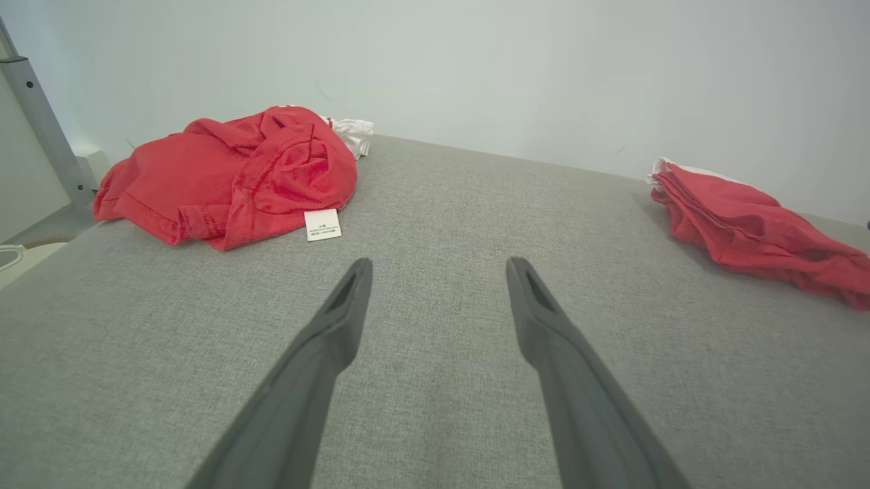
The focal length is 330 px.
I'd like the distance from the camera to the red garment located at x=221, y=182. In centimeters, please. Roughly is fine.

26 centimeters.

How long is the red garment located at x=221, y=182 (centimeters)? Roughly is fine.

23 centimeters.

